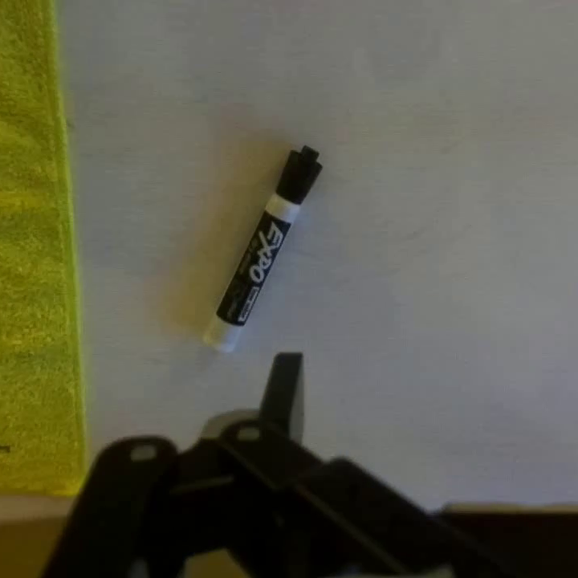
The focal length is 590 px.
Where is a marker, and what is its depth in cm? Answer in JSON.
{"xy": [301, 171], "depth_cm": 30.9}
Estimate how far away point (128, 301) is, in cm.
32.9
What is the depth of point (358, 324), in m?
0.358
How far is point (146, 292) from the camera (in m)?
0.328
